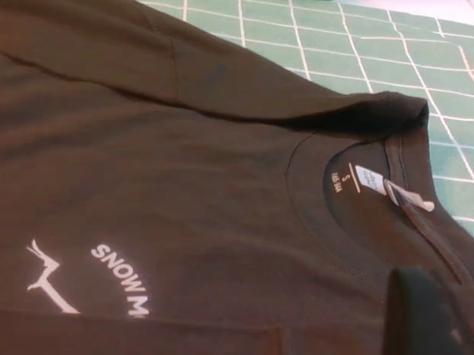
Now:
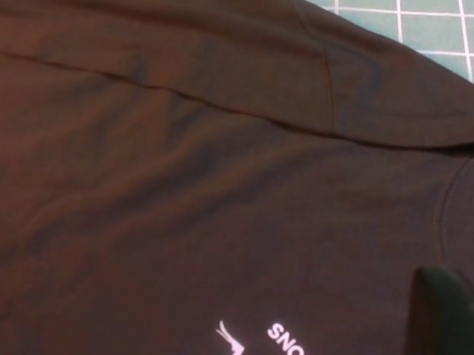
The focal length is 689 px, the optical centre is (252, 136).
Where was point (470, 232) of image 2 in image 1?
[316, 185]
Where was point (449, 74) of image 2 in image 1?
[289, 73]
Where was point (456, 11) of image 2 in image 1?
[295, 45]
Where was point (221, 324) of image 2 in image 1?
[33, 243]
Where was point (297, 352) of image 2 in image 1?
[126, 269]
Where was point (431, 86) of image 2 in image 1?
[274, 80]
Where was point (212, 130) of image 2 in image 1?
[45, 89]
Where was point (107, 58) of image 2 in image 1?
out of view
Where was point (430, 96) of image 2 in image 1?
[274, 86]
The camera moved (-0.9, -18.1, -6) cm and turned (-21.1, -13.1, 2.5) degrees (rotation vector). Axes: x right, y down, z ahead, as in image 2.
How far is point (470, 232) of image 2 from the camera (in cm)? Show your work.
Match in image 1: (316, 185)
Lens distortion: small
With the camera's turn undone = (316, 185) rotated by (21.1, 13.1, -2.5) degrees = (486, -87)
Parallax in y = -87 − 232 = -319 px
Pixels from centre = -87 − 136 = -223 px
Depth = (focal length × move down − pixels from centre × move ahead) / parallax = (689 × (-18.1) − (-223) × (-6)) / (-319) = (-12470.9 − 1338) / (-319) = -13808.9 / (-319) = 43.3 cm
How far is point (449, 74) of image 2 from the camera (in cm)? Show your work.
Match in image 1: (289, 73)
Lens distortion: small
With the camera's turn undone = (289, 73) rotated by (21.1, 13.1, -2.5) degrees = (458, -221)
Parallax in y = -221 − 74 = -295 px
Pixels from centre = -221 − 136 = -357 px
Depth = (focal length × move down − pixels from centre × move ahead) / parallax = (689 × (-18.1) − (-357) × (-6)) / (-295) = (-12470.9 − 2142) / (-295) = -14612.9 / (-295) = 49.5 cm
